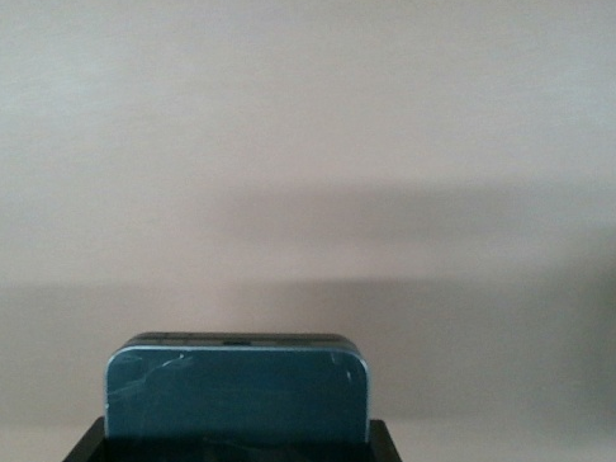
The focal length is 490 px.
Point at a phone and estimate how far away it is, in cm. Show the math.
Position in the image: (238, 432)
Endpoints: (109, 447), (364, 447)
Span in pixels = 364 - 109 = 255 px
Real span ≈ 7.2 cm
Depth = focal length × real span / span in pixels = 490 × 7.2 / 255 = 13.8 cm
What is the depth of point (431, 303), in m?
0.288
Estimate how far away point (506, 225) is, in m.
0.279
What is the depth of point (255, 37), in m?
0.253
